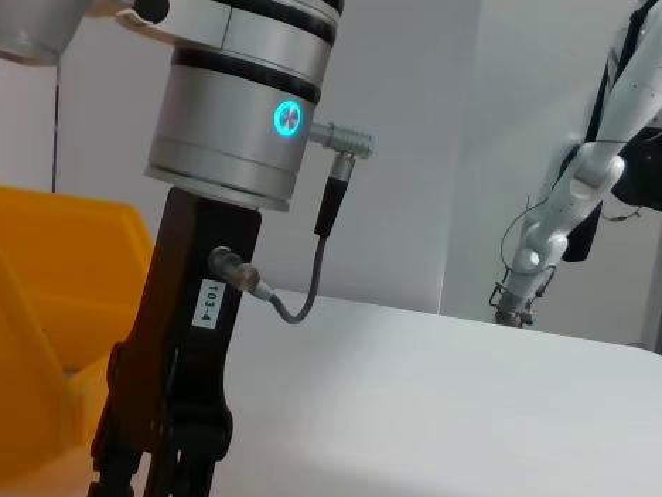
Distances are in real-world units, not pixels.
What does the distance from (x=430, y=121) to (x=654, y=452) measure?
362 mm

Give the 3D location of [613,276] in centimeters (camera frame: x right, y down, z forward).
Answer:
(77.4, 7.8, 241.4)

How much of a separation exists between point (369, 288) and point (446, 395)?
0.808 ft

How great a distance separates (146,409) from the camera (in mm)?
289

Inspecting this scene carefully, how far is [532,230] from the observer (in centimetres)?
194.0

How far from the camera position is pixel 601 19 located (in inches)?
88.33

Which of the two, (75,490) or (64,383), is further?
(75,490)

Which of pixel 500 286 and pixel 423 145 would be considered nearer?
pixel 423 145

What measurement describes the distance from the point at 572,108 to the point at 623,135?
505mm

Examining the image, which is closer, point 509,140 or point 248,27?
point 248,27

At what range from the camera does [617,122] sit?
5.955 feet

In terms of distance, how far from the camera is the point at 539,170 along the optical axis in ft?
7.736

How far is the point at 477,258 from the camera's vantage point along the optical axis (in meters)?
2.453

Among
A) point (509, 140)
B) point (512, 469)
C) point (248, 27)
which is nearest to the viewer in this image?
point (248, 27)

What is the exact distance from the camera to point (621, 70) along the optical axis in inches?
74.60

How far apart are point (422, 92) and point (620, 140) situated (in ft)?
3.811

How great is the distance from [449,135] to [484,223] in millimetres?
1677

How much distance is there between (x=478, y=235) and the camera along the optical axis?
2441mm

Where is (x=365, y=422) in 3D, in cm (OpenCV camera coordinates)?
(2.1, 10.6, 52.6)

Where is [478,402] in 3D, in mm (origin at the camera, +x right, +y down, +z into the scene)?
(98, 103, 581)

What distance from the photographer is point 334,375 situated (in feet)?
1.964

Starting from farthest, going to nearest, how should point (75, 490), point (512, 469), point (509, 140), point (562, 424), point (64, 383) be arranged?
point (509, 140), point (562, 424), point (512, 469), point (75, 490), point (64, 383)

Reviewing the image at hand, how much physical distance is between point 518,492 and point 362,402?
0.127 meters
